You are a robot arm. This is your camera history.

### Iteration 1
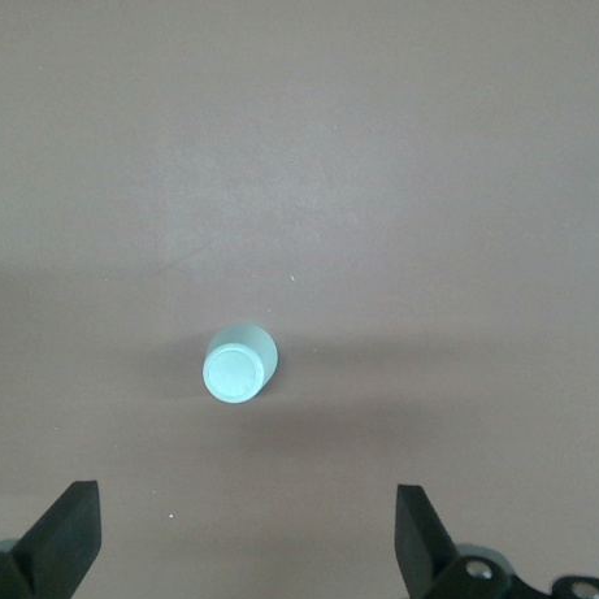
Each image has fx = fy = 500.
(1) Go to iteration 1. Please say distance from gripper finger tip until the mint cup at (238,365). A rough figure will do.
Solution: approximately 0.29 m

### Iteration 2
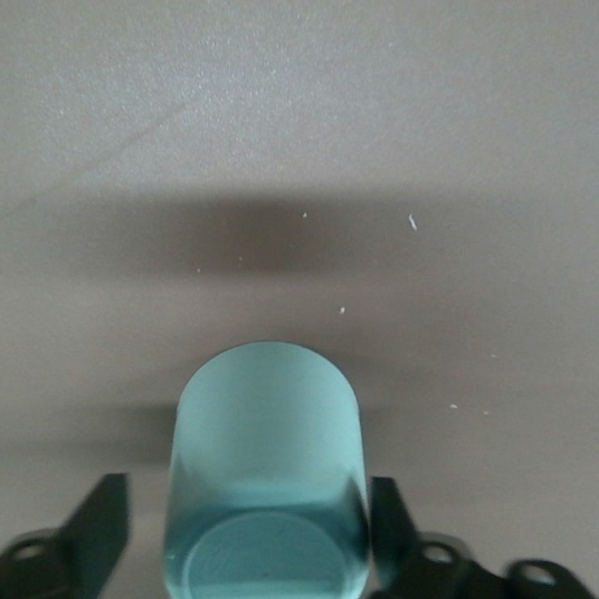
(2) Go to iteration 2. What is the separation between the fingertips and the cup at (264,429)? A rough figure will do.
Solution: approximately 0.03 m
